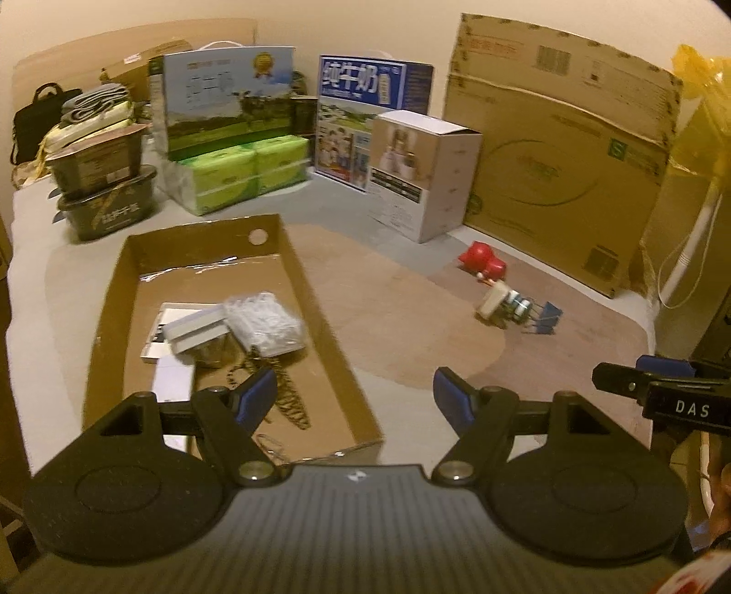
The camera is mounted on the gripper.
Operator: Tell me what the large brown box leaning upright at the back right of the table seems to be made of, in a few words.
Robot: Corrugated cardboard
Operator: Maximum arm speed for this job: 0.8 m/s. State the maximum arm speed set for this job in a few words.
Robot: 0.8 m/s
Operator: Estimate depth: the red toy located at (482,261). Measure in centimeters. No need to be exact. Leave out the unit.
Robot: 47
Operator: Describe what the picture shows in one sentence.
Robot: A robot gripper's black jaws reach over a table holding an open box of small items, a few small loose objects, and various packages and containers along the back.
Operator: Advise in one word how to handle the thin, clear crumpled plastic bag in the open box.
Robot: Gently
